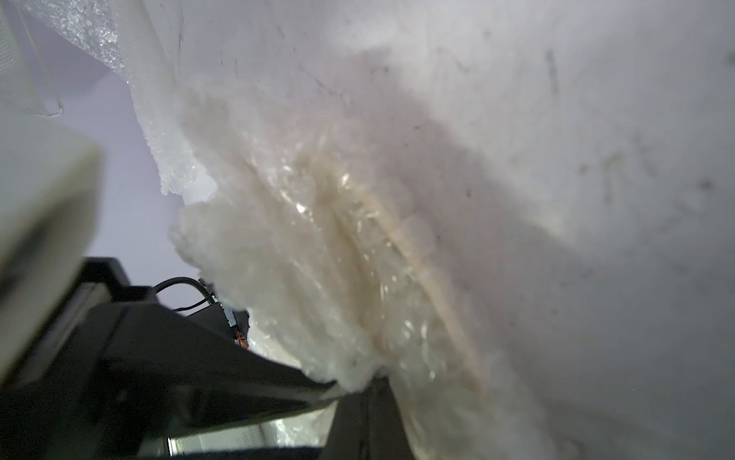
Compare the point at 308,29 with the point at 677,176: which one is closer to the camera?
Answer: the point at 677,176
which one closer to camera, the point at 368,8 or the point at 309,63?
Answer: the point at 368,8
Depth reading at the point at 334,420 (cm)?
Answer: 7.0 centimetres
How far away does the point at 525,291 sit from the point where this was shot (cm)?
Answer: 6.3 centimetres
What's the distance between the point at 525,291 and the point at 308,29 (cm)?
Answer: 9.1 centimetres
